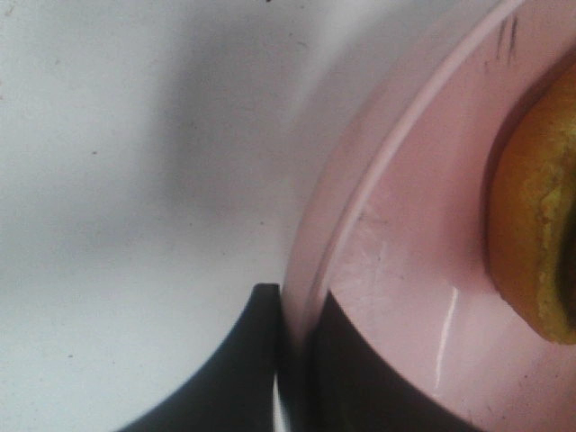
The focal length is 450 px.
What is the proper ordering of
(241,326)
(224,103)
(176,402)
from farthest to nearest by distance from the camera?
(224,103), (241,326), (176,402)

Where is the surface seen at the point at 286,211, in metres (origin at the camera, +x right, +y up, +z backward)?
(0.000, -0.005, -0.179)

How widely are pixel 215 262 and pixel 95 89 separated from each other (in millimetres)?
74

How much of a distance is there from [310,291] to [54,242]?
3.44 inches

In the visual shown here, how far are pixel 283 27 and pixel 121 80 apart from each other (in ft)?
0.185

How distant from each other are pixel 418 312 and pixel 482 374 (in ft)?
0.121

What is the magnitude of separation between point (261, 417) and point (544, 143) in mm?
102

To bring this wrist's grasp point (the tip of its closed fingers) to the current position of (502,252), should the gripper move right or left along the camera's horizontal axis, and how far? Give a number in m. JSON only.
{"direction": "right", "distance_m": 0.061}

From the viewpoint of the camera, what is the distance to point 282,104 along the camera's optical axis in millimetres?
163

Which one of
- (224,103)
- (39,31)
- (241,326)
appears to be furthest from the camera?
(224,103)

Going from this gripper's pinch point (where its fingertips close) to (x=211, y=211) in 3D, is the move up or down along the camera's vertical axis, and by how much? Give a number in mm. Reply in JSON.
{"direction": "up", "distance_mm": 27}

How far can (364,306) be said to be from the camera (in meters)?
0.122

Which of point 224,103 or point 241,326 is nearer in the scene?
point 241,326

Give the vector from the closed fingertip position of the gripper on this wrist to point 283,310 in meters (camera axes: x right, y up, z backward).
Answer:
(-0.001, 0.005, 0.017)

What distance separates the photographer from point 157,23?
136 millimetres

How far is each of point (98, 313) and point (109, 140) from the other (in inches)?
2.41

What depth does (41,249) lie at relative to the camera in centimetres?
14.3

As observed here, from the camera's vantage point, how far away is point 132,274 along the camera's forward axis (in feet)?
0.520

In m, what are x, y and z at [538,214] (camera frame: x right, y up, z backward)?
(0.067, -0.004, -0.120)

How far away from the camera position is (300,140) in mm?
171

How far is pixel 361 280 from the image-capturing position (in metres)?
0.119

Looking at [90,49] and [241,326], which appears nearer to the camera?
[241,326]

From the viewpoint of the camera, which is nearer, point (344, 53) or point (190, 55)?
point (190, 55)

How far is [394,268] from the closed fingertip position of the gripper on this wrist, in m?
0.031

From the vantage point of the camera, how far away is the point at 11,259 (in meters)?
0.140

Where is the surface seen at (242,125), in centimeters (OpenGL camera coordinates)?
(-1.6, 2.6, -15.9)

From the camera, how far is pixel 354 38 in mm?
168
